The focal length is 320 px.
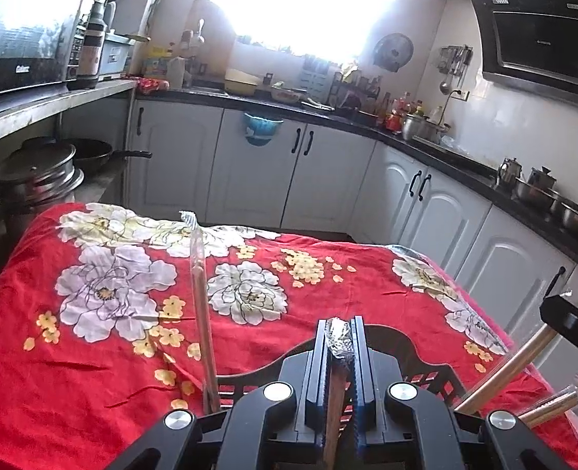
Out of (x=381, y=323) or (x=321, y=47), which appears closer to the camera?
(x=381, y=323)

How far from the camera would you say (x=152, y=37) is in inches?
57.40

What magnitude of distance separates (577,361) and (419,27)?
228.7 cm

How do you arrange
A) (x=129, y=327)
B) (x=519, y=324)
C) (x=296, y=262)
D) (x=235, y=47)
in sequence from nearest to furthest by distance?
1. (x=129, y=327)
2. (x=296, y=262)
3. (x=519, y=324)
4. (x=235, y=47)

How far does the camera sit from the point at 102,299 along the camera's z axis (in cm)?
33.5

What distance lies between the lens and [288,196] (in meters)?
1.657

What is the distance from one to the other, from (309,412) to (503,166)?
1.408 m

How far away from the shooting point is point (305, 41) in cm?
181.1

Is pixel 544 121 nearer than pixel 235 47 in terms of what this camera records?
Yes

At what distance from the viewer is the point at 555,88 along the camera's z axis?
1.002m

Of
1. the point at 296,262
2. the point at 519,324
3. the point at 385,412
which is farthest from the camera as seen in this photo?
the point at 519,324

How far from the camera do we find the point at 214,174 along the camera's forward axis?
1489mm

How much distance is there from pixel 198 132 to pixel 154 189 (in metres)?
0.346

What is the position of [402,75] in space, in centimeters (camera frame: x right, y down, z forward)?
(76.5, -116.4, 197.5)

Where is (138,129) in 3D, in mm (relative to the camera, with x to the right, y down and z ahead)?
(-690, -476, 1268)

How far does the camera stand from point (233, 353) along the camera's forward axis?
0.317 meters

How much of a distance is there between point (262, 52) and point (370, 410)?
206.7 centimetres

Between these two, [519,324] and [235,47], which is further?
[235,47]

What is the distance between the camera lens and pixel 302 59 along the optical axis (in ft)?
5.997

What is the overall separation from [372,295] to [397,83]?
202.5cm

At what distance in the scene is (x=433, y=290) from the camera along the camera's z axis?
1.724 feet

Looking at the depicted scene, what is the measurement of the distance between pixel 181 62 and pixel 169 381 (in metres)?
1.630

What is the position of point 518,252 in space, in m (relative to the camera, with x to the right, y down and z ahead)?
(0.738, 0.045, 0.836)
